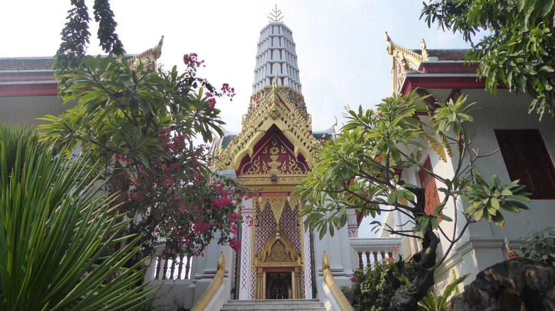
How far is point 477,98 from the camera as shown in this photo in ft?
19.8

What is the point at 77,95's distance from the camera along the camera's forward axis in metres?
4.15

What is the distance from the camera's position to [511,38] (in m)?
3.98

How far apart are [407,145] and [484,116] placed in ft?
4.87

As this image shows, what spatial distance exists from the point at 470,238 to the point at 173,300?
4933 millimetres

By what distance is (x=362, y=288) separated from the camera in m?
6.48

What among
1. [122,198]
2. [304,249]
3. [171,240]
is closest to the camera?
[122,198]

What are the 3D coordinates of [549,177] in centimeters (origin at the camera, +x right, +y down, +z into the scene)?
(396, 31, 573)

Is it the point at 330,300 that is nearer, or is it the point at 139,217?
the point at 330,300

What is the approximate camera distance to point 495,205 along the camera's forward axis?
3.66 meters

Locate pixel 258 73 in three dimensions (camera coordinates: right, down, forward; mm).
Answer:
(-743, -3253, 15680)

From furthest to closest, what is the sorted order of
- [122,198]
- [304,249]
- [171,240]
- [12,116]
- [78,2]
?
[304,249] → [12,116] → [171,240] → [122,198] → [78,2]

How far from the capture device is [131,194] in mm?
4793

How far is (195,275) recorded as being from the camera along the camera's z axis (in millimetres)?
7348

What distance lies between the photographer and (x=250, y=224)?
8383mm

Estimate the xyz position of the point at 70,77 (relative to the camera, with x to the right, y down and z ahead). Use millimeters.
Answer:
(-2258, -856, 4297)

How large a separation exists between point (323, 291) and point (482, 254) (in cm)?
268

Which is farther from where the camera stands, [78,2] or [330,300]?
[330,300]

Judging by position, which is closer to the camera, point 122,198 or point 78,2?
point 78,2

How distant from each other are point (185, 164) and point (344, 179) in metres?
2.01

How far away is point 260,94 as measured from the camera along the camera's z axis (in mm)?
14008

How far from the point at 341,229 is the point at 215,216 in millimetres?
3433

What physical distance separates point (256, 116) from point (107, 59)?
525 cm
